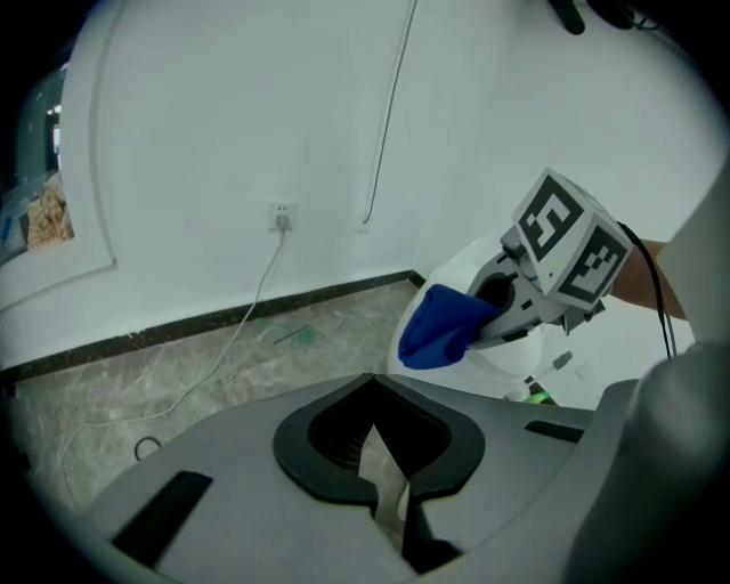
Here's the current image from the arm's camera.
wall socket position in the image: (280, 215)
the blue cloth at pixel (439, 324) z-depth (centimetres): 17.6
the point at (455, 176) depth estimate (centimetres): 86.5
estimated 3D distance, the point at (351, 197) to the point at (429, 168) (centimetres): 46.4
